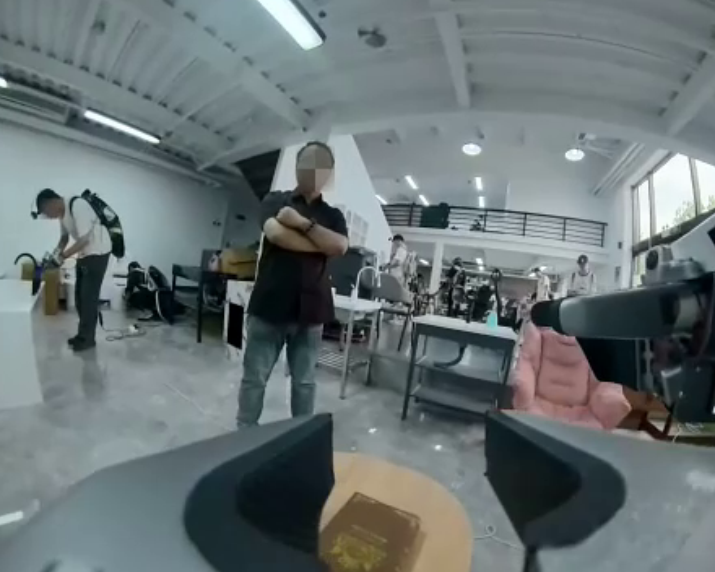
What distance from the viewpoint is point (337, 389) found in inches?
82.16

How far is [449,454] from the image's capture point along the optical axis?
1.231m

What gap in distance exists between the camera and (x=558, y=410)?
1029 mm

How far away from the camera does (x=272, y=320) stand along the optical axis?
3.529ft

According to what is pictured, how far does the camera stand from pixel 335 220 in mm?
1214

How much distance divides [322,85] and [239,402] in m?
2.822

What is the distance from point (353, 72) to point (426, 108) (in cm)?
76.8

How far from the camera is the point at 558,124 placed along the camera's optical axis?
1.463 meters

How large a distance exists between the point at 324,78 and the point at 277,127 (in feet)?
3.777

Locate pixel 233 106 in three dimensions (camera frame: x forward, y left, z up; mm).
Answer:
(2676, 1659, 2242)

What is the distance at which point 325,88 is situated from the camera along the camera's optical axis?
7.292 ft

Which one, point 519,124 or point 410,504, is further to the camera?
point 519,124

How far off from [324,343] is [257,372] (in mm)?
1475

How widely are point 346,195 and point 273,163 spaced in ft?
4.272

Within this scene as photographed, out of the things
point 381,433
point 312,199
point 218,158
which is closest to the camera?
point 312,199

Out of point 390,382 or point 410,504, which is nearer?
point 410,504

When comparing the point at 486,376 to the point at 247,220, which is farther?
the point at 247,220

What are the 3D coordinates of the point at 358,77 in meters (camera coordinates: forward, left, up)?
(1.971, 0.082, 1.988)

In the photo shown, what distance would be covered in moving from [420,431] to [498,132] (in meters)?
7.742

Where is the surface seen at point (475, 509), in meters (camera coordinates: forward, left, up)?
(0.789, -0.491, -1.046)

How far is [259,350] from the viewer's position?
110.2 centimetres

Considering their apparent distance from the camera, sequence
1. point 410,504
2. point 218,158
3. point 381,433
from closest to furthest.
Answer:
point 410,504, point 381,433, point 218,158

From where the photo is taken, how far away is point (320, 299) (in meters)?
1.154
